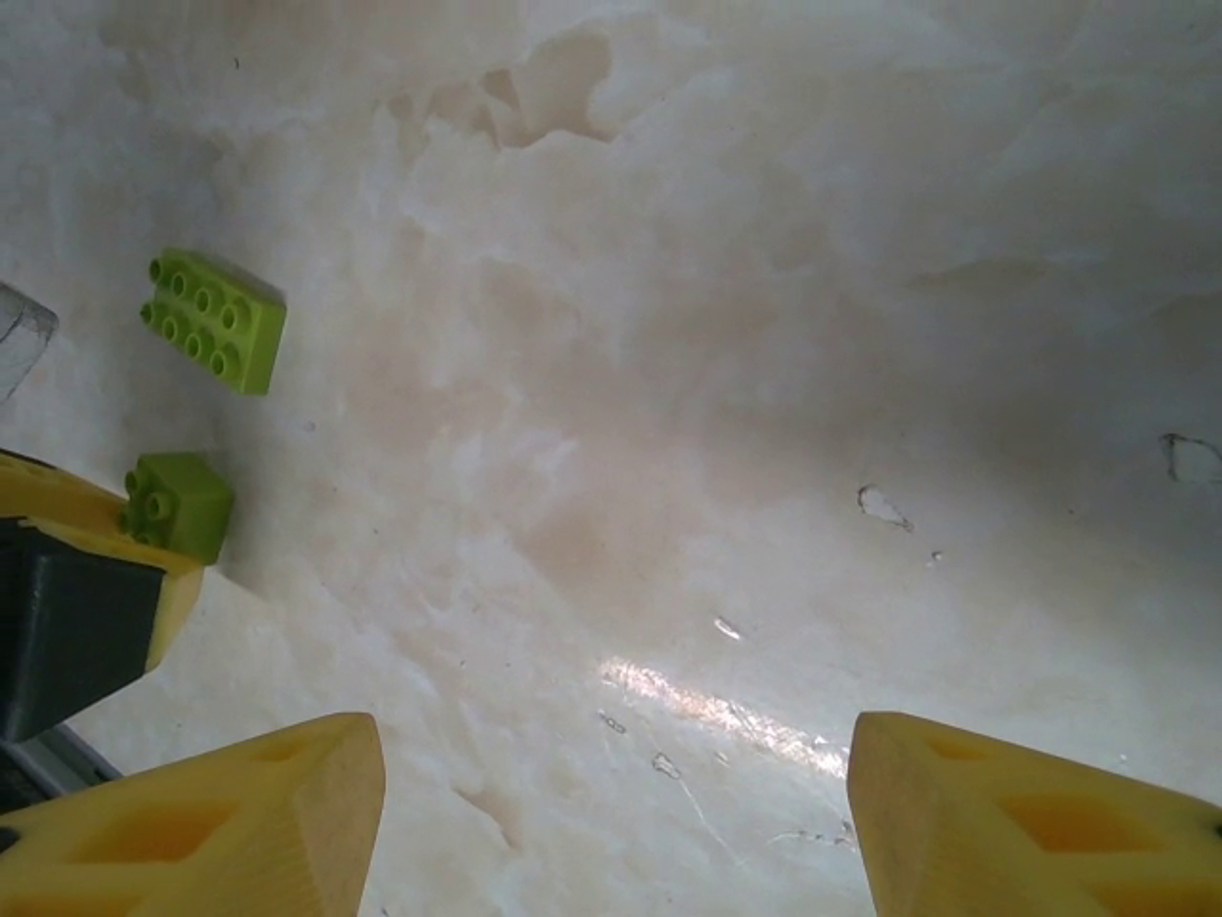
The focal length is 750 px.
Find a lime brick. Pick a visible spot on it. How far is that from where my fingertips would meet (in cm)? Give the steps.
Where the fingertips would meet: at (616, 750), depth ≈ 9.3 cm
Lime brick: at (180, 501), depth ≈ 25.3 cm
Ahead = object depth - fingertip depth = 25.3 - 9.3 = 16.0 cm
Right of the fingertips ≈ -14.7 cm
Down from the fingertips ≈ -2.4 cm
Straight-line distance = sqrt(ahead^2 + right^2 + down^2) = sqrt(16.0^2 + (-14.7)^2 + (-2.4)^2) = 21.9 cm
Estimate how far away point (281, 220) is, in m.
0.246
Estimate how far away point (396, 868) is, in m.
0.232
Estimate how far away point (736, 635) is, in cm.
16.7
